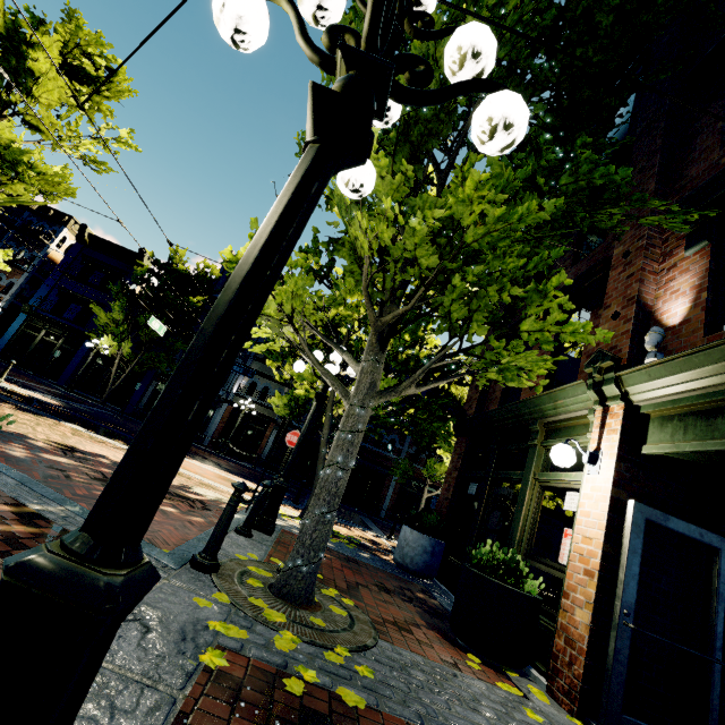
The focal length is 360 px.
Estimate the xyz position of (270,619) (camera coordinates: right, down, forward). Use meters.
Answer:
(-0.79, 2.20, 3.10)

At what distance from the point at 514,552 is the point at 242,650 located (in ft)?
12.2

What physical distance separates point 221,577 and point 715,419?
5.24 meters

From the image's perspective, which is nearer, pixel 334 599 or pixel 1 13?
pixel 334 599

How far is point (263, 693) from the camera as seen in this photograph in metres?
2.21

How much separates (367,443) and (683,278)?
23585mm

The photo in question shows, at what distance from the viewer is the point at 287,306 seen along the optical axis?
460 centimetres

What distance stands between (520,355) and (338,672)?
4.06 meters

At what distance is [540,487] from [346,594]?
3604mm

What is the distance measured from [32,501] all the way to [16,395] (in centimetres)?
1139

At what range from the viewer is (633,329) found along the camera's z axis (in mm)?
4941

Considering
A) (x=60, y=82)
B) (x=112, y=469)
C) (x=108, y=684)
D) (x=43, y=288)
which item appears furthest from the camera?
(x=43, y=288)

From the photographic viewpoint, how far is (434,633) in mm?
4668

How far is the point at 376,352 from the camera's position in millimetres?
4449

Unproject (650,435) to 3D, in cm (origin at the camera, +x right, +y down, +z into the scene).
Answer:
(349, 88, 439)

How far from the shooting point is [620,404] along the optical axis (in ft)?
15.6

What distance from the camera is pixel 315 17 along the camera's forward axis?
1.73 metres

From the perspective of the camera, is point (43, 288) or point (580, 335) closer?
point (580, 335)

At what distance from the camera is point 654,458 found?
4488 mm

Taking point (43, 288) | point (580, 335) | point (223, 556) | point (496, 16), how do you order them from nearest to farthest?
point (580, 335)
point (223, 556)
point (496, 16)
point (43, 288)

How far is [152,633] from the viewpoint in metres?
2.29

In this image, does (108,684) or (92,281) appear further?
(92,281)

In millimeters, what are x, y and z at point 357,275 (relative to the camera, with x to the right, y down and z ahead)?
(-58, -989, 4137)
